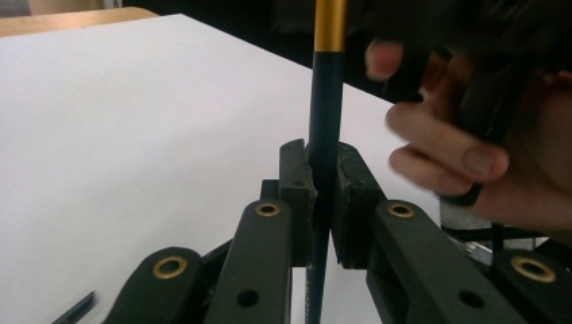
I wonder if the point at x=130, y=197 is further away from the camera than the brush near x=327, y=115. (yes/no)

Yes

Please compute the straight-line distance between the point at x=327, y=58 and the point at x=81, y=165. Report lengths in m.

0.215 m

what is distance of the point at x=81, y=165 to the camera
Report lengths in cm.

Approximately 21.8 cm.

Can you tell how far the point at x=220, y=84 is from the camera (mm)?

374 mm.

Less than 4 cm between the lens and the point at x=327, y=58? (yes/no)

No

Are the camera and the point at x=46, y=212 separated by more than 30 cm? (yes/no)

No

